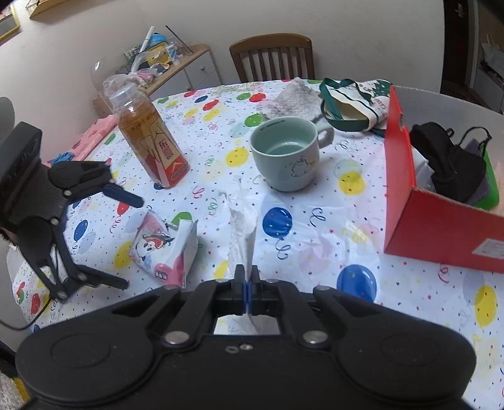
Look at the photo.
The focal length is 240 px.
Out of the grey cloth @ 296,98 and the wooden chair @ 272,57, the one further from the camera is the wooden chair.
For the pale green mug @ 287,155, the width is 8.1 cm.
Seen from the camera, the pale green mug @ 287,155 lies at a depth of 25.3 cm.
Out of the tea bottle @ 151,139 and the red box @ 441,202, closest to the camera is the red box.
